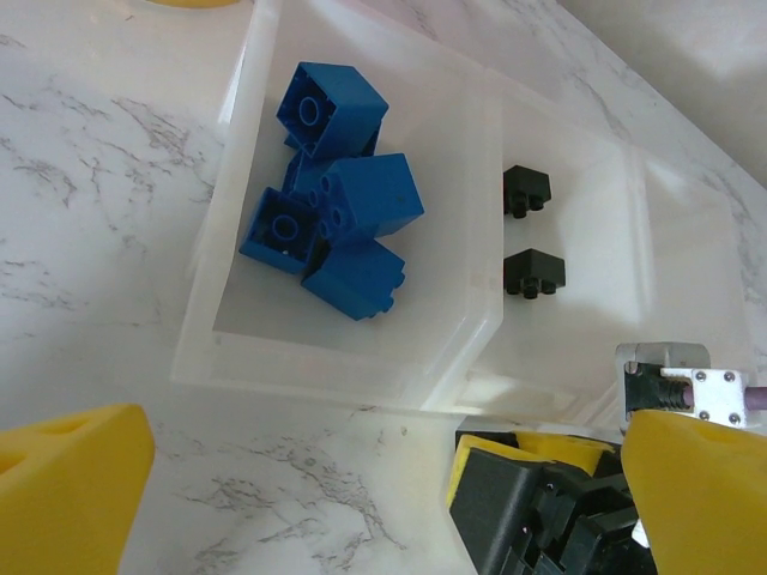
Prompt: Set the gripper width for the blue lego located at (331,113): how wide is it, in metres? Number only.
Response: 0.048

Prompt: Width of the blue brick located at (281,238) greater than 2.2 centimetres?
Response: Yes

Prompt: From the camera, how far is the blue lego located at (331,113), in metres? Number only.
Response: 0.219

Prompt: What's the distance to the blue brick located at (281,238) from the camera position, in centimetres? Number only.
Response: 23.2

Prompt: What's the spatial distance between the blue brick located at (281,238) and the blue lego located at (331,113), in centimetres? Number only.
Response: 6.5

